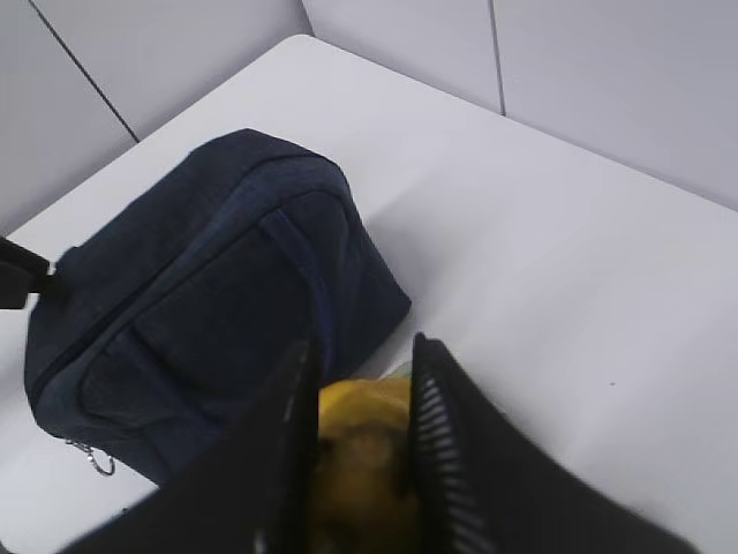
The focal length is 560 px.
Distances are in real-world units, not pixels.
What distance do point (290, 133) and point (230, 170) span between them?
11.82 inches

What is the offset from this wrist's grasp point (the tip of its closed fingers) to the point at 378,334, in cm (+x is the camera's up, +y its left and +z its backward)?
(-3.8, -0.7, -33.6)

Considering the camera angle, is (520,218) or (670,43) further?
(520,218)

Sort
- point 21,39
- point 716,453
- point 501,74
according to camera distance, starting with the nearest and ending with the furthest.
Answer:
point 716,453 < point 501,74 < point 21,39

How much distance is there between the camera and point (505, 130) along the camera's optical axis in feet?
1.93

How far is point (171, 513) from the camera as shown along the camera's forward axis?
0.06 metres

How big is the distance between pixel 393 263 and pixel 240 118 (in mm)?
355

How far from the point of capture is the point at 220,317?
1.181 feet

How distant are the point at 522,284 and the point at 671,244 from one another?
0.389 feet

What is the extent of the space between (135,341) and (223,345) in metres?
0.05

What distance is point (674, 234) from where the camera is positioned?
457 millimetres

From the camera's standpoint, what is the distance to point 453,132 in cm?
61.1

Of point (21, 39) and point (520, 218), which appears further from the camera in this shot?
point (21, 39)

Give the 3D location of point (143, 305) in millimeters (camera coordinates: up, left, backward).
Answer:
(-30, 139, -346)

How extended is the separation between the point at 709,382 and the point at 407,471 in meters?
0.36

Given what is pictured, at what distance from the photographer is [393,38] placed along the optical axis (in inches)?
27.63

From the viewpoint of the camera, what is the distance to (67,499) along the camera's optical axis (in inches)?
18.27

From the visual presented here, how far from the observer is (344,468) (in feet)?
0.32

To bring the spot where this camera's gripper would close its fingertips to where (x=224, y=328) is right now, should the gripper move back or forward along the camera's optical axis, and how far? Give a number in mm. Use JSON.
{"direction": "forward", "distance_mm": 241}

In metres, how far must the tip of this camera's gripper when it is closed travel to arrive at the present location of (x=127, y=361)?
0.27

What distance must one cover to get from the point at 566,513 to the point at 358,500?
0.133 feet

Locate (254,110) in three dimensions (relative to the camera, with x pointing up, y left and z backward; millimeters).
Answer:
(194, 156, -754)

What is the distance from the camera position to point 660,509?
345 millimetres

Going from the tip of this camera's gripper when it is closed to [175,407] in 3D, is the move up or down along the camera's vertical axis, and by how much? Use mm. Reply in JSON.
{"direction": "down", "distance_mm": 70}

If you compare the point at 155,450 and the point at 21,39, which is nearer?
the point at 155,450

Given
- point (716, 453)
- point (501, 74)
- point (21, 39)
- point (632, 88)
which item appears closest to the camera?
point (716, 453)

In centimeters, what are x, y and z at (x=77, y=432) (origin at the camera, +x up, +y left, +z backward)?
(-11.2, 18.6, -36.2)
